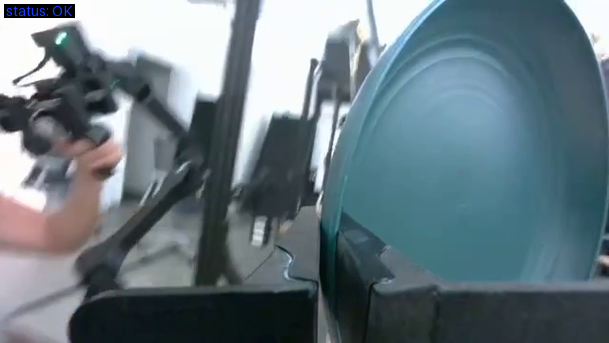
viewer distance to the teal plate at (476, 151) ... 15.0 cm
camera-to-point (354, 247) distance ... 7.4 cm
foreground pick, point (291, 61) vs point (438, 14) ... Point (438, 14)
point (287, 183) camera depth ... 216.1 cm
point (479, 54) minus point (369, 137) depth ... 2.3 cm
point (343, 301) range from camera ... 7.8 cm
